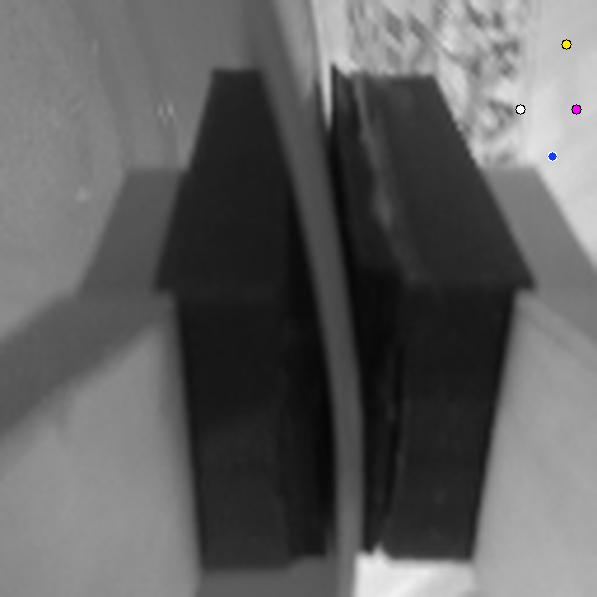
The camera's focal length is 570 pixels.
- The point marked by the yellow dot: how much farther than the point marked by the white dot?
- 121 millimeters
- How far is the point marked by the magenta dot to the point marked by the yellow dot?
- 33 millimeters
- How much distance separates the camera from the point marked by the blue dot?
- 372 millimeters
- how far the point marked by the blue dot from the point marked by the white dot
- 165 millimeters
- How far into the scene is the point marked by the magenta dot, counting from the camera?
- 364 millimeters
